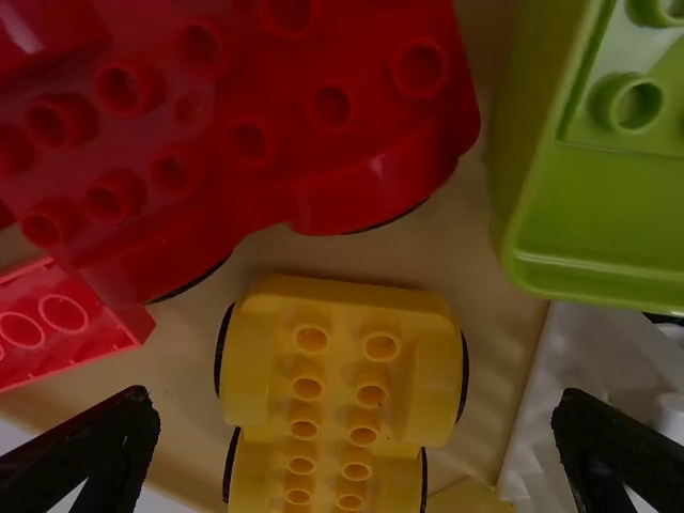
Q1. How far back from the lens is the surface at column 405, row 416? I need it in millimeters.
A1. 97 mm

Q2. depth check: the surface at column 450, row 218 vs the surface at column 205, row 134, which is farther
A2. The surface at column 450, row 218

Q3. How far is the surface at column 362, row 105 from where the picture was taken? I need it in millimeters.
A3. 67 mm

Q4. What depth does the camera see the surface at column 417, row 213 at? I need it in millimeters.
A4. 104 mm

